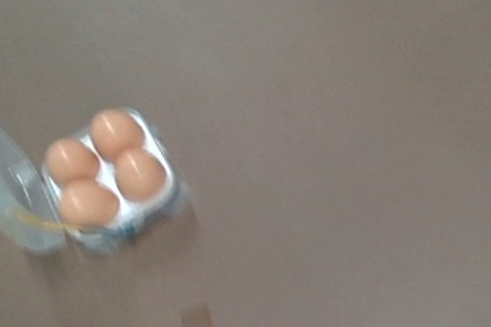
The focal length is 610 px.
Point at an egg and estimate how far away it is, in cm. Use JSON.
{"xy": [114, 131], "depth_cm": 50.0}
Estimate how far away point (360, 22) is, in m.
0.564
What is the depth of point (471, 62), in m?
0.524
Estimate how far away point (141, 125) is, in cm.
52.9
